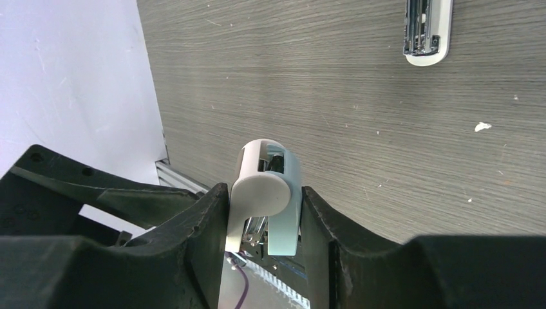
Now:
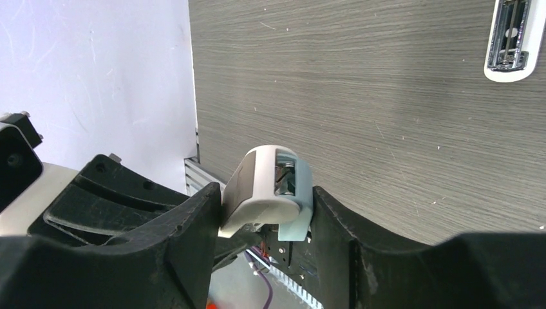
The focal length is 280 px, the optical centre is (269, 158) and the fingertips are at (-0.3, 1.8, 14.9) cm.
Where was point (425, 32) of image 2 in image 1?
[353, 20]
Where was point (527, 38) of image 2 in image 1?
[436, 22]
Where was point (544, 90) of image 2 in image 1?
[458, 71]
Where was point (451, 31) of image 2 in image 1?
[375, 19]
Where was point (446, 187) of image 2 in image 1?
[388, 170]
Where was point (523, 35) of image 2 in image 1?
[430, 21]
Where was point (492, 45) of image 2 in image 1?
[406, 31]
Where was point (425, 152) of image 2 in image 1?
[367, 137]
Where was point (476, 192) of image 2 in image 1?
[413, 173]
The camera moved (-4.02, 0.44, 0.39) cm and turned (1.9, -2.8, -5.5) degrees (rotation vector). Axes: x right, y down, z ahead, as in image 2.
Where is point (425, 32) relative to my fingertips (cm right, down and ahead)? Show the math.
Same point in image 1: (353, 20)
Lens distortion: small
Corrected for the turn = (353, 20) rotated by (-1.9, 2.8, 5.5) degrees = (379, 38)
Disparity in x = 379 − 425 = -46 px
Pixels from centre = 379 − 269 = 110 px
Depth = (focal length × move right − pixels from centre × move ahead) / disparity = (280 × (-4.02) − 110 × 0.39) / (-46) = (-1125.6 − 42.9) / (-46) = -1168.5 / (-46) = 25.4 cm
Right of the camera ≈ 14.3 cm
Down from the camera ≈ -11.6 cm
From the fingertips = (right, down, depth) − fingertips = (14.3, -11.6, 25.4) − (-0.3, 1.8, 14.9) = (14.6, -13.4, 10.5) cm
Between the fingers? no
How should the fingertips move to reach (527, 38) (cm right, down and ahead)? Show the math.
Same point in image 1: (436, 22)
Lens distortion: small
Corrected for the turn = (436, 22) rotated by (-1.9, 2.8, 5.5) degrees = (465, 47)
Disparity in x = 465 − 527 = -62 px
Pixels from centre = 465 − 269 = 196 px
Depth = (focal length × move right − pixels from centre × move ahead) / disparity = (280 × (-4.02) − 196 × 0.39) / (-62) = (-1125.6 − 76.44) / (-62) = -1202.04 / (-62) = 19.4 cm
Right of the camera ≈ 18.1 cm
Down from the camera ≈ -8.5 cm
From the fingertips = (right, down, depth) − fingertips = (18.1, -8.5, 19.4) − (-0.3, 1.8, 14.9) = (18.4, -10.3, 4.5) cm
Between the fingers? no
